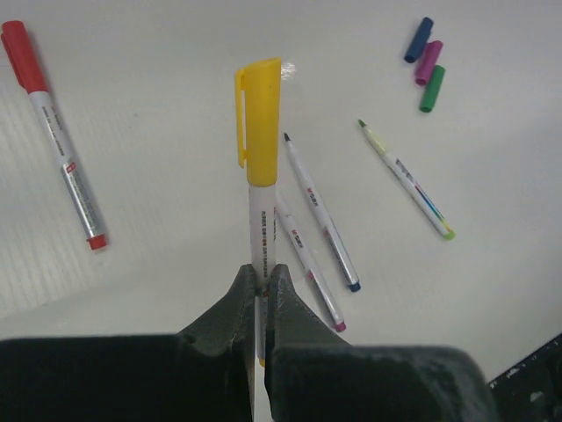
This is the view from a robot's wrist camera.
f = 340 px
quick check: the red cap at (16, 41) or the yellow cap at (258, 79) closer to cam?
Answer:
The yellow cap, it seems.
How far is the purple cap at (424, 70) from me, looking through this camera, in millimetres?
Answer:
I'd say 298 mm.
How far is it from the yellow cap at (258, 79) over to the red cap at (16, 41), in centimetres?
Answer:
Best guess: 18.6 cm.
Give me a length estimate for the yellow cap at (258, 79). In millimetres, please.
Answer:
I'd put the yellow cap at (258, 79) at 39 mm.
